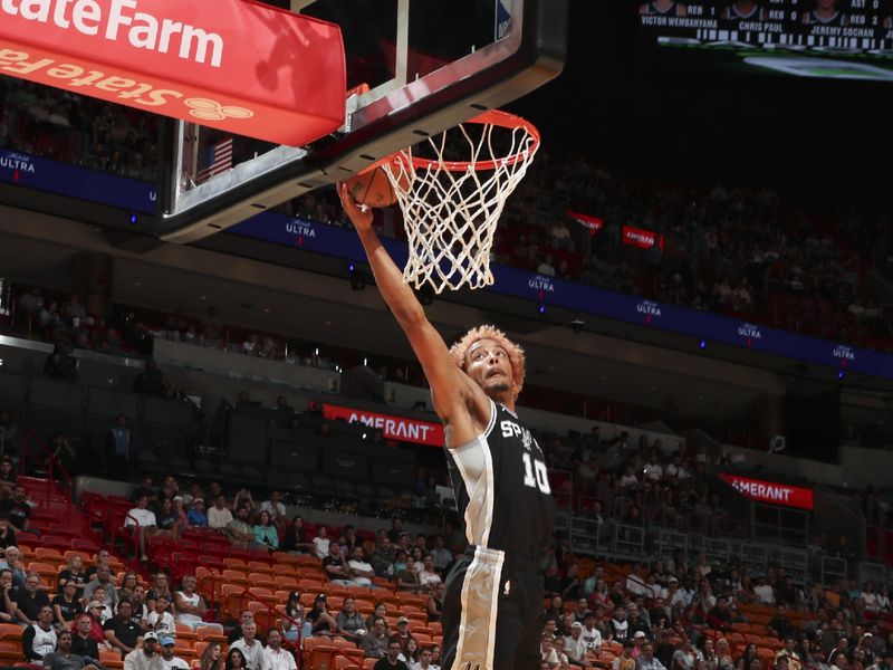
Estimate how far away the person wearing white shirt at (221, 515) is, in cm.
1550.0
